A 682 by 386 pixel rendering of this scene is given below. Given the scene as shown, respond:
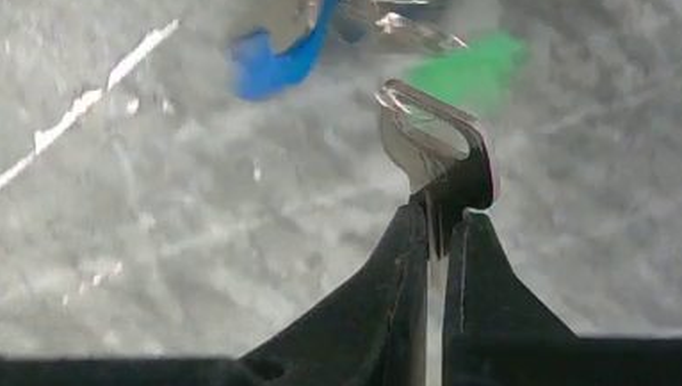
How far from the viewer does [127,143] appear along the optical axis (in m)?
0.22

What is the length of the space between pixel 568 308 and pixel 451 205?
10.9 centimetres

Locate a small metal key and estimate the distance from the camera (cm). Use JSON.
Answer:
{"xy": [433, 152], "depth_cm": 12.8}

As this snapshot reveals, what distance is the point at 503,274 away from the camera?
0.10 m

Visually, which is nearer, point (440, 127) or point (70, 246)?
point (440, 127)

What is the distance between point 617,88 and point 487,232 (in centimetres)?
9.7

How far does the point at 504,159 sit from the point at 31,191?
0.13 metres

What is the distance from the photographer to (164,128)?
215 mm

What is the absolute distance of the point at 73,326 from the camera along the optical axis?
0.769 feet

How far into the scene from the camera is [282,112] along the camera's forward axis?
0.693ft

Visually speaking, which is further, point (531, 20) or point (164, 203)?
point (164, 203)

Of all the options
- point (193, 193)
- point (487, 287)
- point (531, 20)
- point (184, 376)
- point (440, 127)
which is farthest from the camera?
point (193, 193)

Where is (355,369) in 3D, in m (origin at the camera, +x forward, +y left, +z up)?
(0.075, -0.002, -0.016)

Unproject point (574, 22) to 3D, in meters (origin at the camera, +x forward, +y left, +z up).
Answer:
(0.198, -0.062, 0.046)

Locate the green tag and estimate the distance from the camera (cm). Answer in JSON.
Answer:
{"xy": [469, 68], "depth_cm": 20.4}

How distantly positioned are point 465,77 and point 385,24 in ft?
0.08

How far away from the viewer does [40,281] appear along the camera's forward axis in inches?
9.08

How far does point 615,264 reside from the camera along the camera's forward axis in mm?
219

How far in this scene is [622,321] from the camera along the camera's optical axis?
224mm
